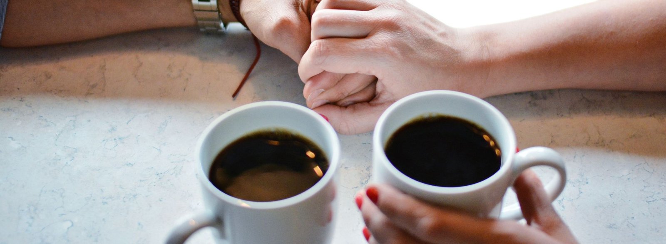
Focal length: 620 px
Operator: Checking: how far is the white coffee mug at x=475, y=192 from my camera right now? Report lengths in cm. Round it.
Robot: 35
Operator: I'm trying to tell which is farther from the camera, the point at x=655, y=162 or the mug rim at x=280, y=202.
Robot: point at x=655, y=162
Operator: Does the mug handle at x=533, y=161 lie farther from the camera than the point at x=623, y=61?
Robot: No
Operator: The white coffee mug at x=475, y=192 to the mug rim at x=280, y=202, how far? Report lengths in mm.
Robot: 108
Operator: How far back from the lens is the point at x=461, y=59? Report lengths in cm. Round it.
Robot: 53
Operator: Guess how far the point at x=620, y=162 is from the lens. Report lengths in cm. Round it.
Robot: 50
